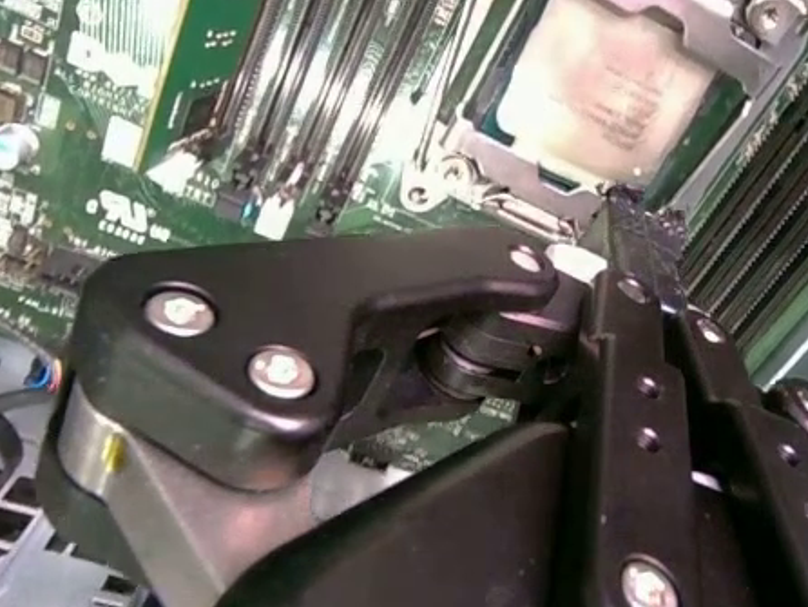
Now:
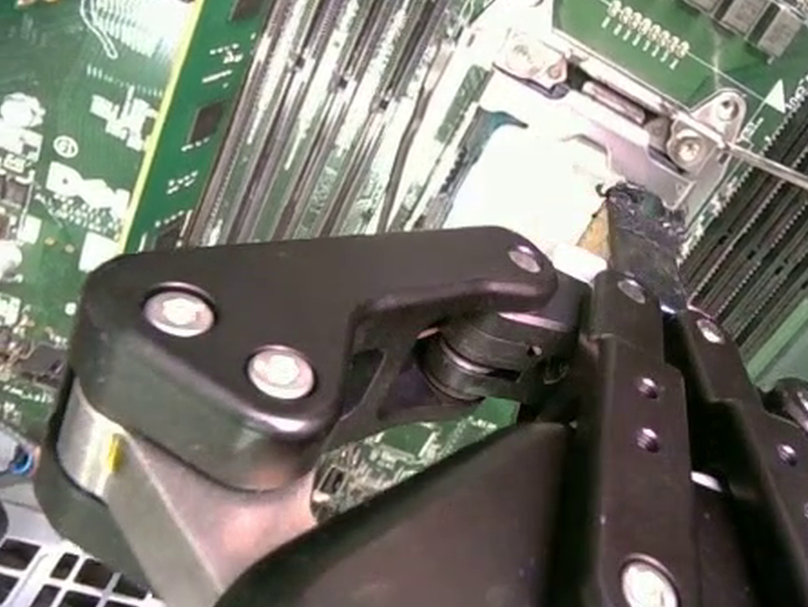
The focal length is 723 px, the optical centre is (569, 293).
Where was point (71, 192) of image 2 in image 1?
[94, 67]
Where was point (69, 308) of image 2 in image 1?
[90, 210]
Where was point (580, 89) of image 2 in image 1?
out of view
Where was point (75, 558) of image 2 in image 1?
hidden
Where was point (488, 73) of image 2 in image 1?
out of view
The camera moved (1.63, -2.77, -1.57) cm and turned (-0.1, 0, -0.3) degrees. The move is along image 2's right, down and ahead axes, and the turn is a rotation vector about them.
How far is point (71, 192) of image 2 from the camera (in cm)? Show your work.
Same point in image 1: (94, 67)
Lens distortion: small
With the camera's turn undone = (94, 67) rotated by (0.1, 0, 0.3) degrees = (95, 63)
Parallax in y = 63 - 192 = -129 px
Pixels from centre = 63 - 293 = -230 px
Depth = (focal length * move down - pixels from centre * move ahead) / parallax = (723 * (-2.77) - (-230) * (-1.57)) / (-129) = (-2002.71 - 361.1) / (-129) = -2363.81 / (-129) = 18.3 cm
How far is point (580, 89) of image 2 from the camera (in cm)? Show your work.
Same point in image 1: out of view, so can't triangulate
Depth ~ 17.3 cm
